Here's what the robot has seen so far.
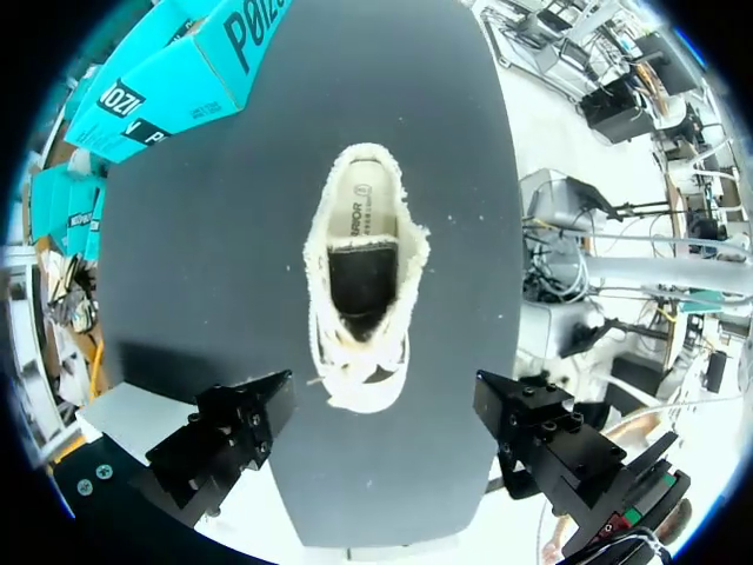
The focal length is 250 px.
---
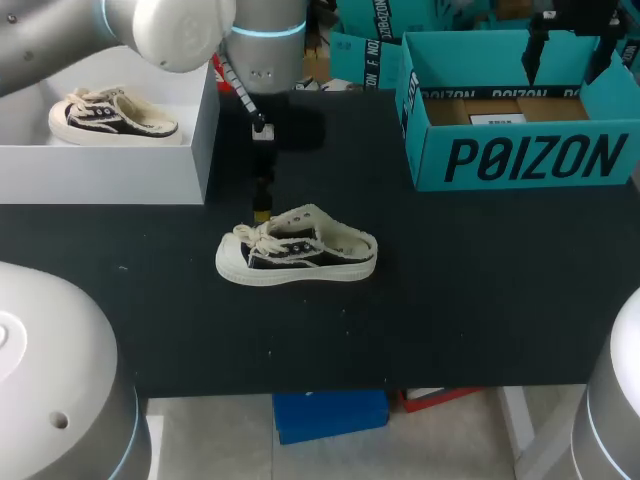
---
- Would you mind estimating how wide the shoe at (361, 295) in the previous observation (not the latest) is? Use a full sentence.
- The real width of the shoe at (361, 295) in the previous observation (not the latest) is roughly 0.08m.
